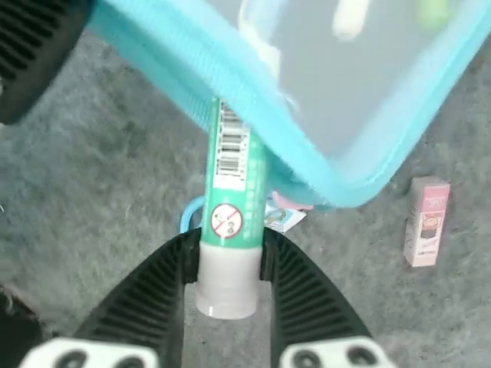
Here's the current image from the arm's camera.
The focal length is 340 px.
[request] distance from camera to the small pink box?
[reply] 8 inches
[request] Verify: width of the green glue stick at [232, 229] > 2 inches?
[reply] no
[request] What is the true length of the green glue stick at [232, 229], not its size in pixels?
[reply] 3 inches
[request] Estimate how far from the lens the green glue stick at [232, 229] is.
[reply] 5 inches
